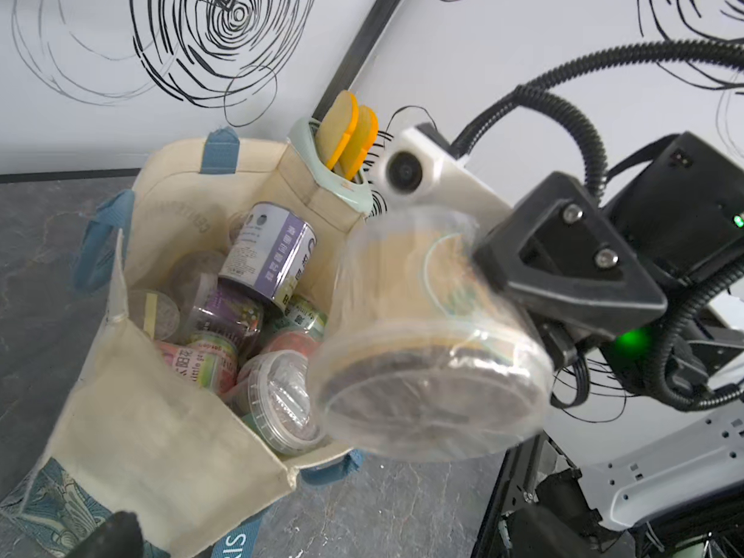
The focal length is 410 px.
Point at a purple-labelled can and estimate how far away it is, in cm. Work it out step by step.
Pixel: (270, 254)
Edges: (250, 291), (292, 213)
Apparent size = √((292 - 250)² + (291 - 213)²) = 89 px
Actual size ≈ 8.3 cm
Distance = focal length × actual size / apparent size = 410 × 8.3 / 89 = 38.2 cm
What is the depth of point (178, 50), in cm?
58.7
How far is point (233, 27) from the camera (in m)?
0.624
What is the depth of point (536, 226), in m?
0.155
